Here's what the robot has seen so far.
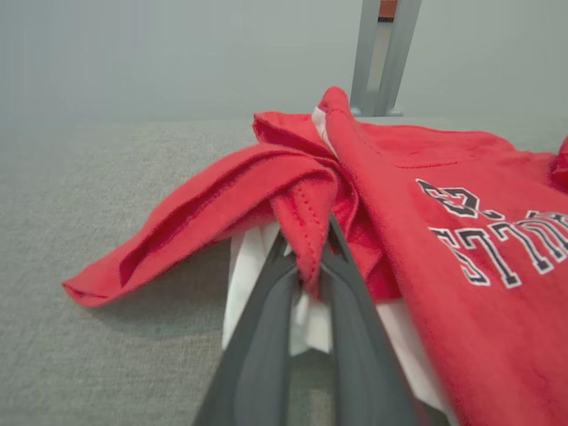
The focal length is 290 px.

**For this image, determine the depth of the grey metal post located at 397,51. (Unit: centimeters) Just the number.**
50.8

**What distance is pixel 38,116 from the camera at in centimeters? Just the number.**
55.5

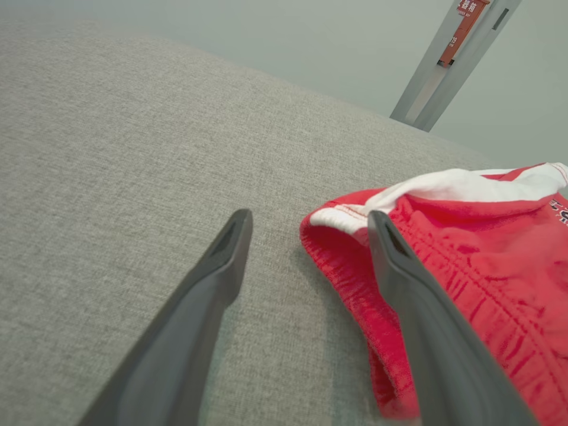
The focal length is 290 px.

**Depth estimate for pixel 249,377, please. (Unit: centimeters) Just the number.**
10.7

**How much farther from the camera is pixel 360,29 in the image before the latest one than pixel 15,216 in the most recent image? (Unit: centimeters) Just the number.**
35.9

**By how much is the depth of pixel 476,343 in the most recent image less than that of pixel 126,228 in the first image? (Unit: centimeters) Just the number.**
11.9

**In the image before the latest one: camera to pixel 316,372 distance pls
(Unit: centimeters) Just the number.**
11.8

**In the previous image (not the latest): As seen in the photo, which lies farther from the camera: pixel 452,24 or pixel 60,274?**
pixel 452,24

